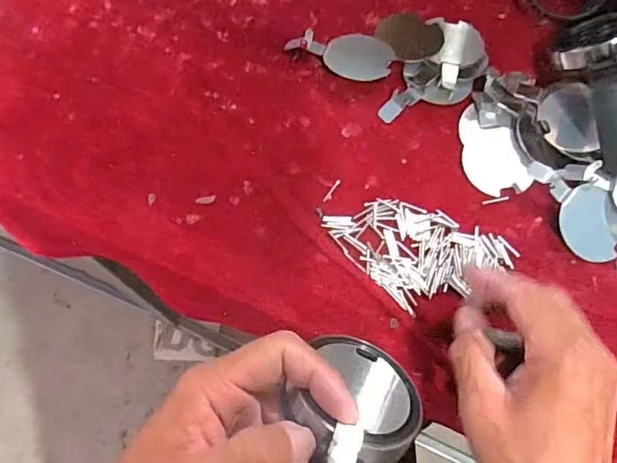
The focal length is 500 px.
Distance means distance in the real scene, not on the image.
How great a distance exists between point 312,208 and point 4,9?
0.305 meters

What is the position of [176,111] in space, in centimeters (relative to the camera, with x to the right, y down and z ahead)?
(-10.1, -9.1, 39.1)

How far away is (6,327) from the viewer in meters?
1.070

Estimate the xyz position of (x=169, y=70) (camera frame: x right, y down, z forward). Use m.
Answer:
(-0.109, -0.125, 0.404)

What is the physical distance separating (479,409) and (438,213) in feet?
0.520

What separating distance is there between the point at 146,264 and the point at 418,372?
0.201 meters

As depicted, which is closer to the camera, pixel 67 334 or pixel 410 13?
pixel 410 13

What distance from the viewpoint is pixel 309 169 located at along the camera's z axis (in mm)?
378

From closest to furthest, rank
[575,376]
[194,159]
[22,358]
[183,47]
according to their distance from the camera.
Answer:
[575,376] → [194,159] → [183,47] → [22,358]

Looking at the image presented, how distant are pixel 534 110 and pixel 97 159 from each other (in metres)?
0.331

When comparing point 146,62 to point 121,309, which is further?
point 121,309

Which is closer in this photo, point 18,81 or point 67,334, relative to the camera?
point 18,81

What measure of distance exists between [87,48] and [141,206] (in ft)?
0.483

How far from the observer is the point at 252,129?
38.9cm

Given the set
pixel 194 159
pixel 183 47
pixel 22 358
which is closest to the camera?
pixel 194 159

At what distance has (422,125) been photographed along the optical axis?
39.6 centimetres

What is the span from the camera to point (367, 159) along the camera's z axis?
1.255 feet

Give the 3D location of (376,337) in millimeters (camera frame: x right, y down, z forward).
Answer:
(45, 72, 334)

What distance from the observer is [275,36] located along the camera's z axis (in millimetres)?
421

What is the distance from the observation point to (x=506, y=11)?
441 millimetres

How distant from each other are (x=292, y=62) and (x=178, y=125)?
10.4 centimetres

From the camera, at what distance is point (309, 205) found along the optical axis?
1.199ft

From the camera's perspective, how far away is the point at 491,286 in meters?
0.282
